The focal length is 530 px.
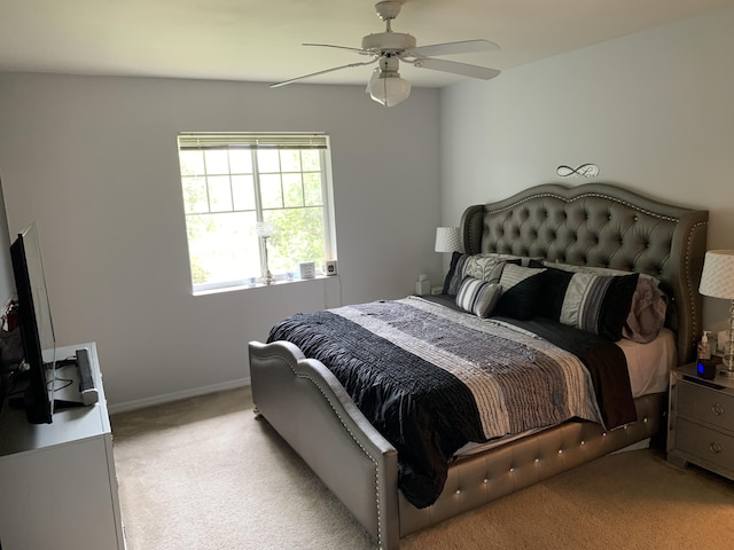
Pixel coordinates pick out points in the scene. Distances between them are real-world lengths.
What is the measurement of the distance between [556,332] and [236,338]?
2463mm

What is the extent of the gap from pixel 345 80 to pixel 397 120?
25.7 inches

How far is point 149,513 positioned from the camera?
267 cm

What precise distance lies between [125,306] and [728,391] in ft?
12.2

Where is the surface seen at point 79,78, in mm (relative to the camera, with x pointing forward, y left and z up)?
(3527, 1897, 1299)

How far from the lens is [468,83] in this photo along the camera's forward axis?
4.49 metres

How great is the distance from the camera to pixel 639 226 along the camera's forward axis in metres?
3.17

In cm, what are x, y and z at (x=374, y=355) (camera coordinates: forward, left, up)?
(275, -4, -42)

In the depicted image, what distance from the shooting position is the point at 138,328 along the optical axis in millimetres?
3895

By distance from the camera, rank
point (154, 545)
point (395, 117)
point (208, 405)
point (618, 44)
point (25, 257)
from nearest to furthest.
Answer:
point (25, 257) < point (154, 545) < point (618, 44) < point (208, 405) < point (395, 117)

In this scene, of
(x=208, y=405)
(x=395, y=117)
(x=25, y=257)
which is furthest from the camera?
(x=395, y=117)

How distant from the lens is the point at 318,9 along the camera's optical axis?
239cm

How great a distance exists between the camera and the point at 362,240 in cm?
467

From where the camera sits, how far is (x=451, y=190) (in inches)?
192

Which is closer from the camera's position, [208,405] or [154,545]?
[154,545]

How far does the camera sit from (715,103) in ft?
9.27

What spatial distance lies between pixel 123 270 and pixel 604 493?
3.33 meters

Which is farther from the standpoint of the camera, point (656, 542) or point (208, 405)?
point (208, 405)

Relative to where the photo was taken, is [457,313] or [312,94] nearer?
[457,313]

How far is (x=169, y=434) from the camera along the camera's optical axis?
3.50 m

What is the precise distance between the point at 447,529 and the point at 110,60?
3154 millimetres

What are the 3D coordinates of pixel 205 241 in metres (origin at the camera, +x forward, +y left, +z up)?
(4.20, 1.27, 0.27)

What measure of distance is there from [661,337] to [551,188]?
50.8 inches
